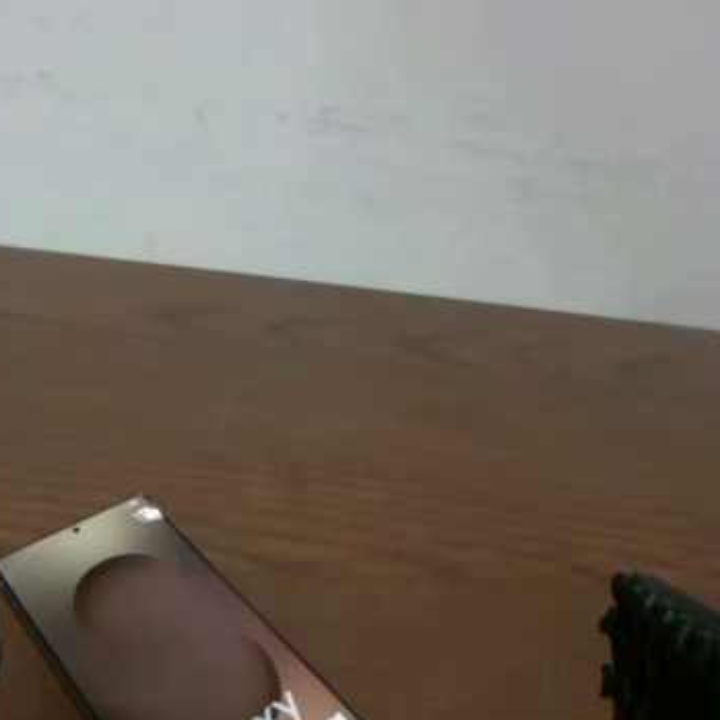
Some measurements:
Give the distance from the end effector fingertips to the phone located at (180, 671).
193 mm.
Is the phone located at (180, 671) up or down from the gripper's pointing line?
Down.
